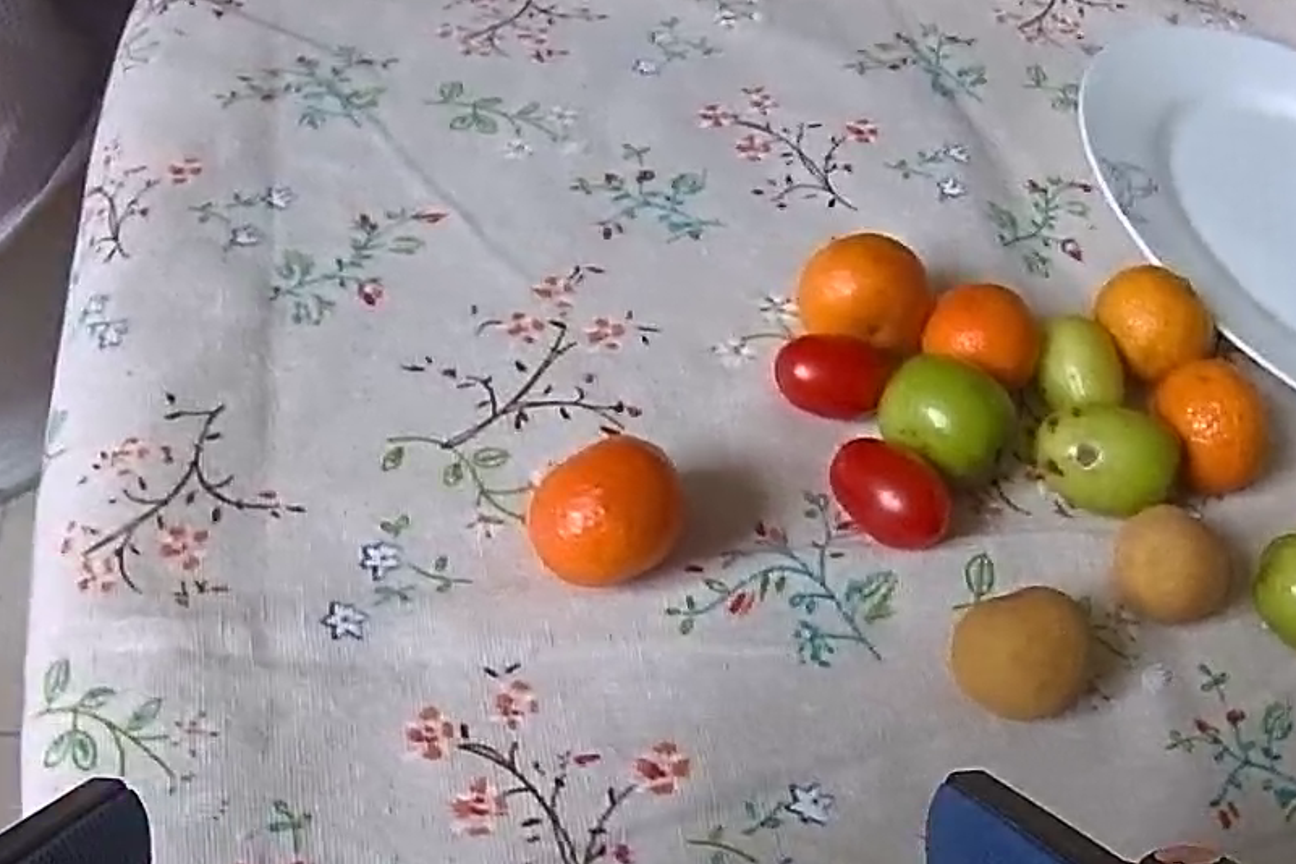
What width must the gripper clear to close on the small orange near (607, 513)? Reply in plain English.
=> A gripper closing on the small orange near (607, 513) needs an opening of about 1.3 inches.
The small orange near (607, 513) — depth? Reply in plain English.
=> Measured from the camera, the small orange near (607, 513) is 9.4 inches away.
